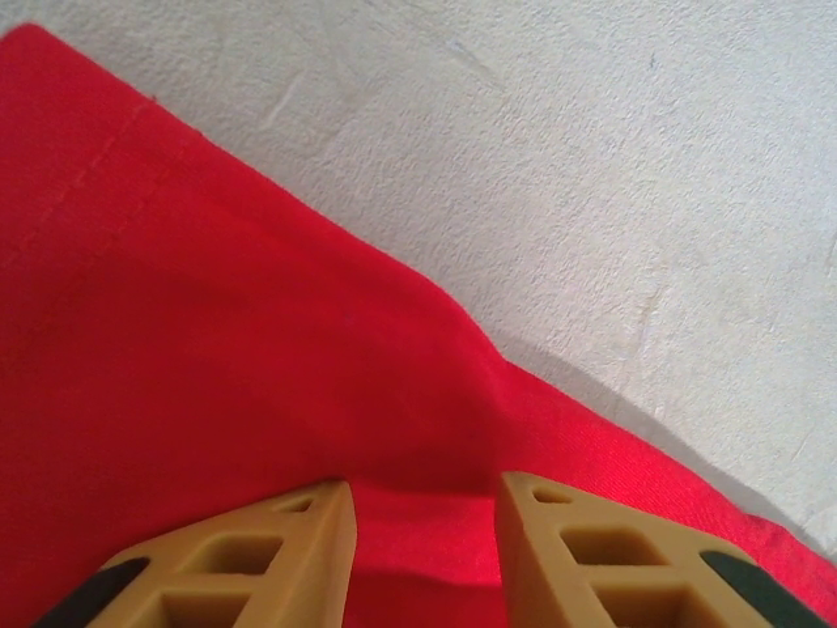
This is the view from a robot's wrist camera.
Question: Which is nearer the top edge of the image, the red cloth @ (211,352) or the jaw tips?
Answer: The red cloth @ (211,352) is nearer the top of the image than the jaw tips.

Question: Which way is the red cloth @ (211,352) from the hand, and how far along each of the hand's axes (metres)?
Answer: About 0.031 meters left, 0.033 meters up and 0.004 meters back.

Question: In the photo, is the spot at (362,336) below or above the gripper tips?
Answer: The spot at (362,336) appears above the gripper tips in the photo.

